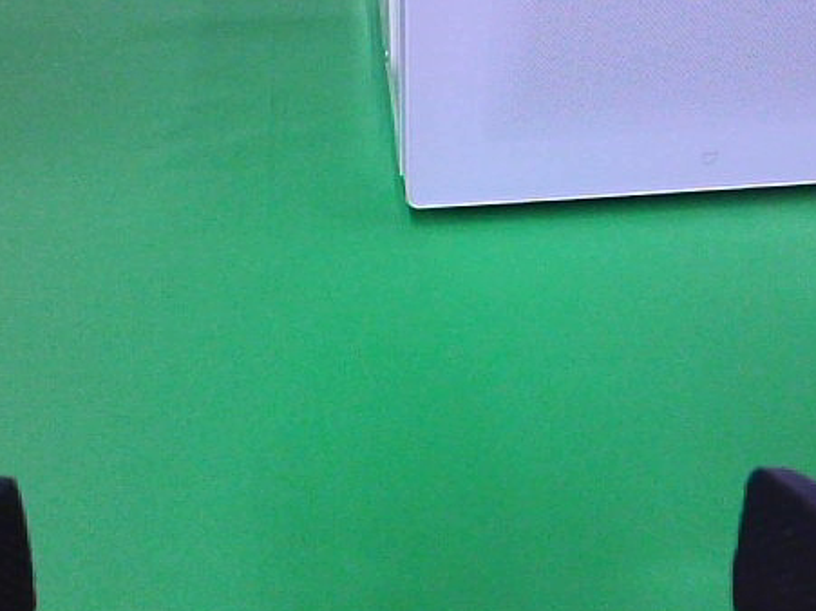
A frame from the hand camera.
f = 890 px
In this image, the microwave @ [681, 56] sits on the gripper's right.
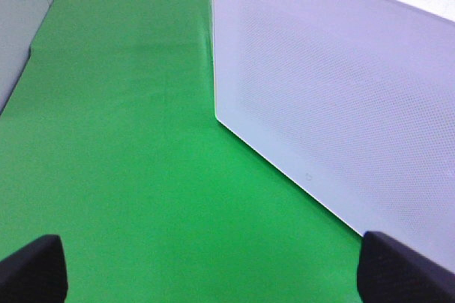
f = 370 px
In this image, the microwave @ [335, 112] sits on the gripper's right.
